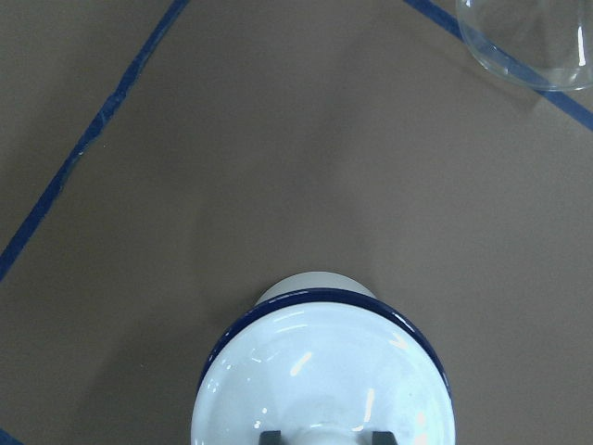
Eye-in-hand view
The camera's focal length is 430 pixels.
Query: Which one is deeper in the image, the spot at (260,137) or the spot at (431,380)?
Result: The spot at (260,137)
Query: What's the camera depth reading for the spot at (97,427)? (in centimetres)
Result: 28.8 centimeters
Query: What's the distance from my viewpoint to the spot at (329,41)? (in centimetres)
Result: 28.6 centimeters
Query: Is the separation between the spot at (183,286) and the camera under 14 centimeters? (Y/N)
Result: N
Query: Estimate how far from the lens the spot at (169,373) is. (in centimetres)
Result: 28.8 centimeters
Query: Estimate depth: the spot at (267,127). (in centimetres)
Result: 28.7 centimeters
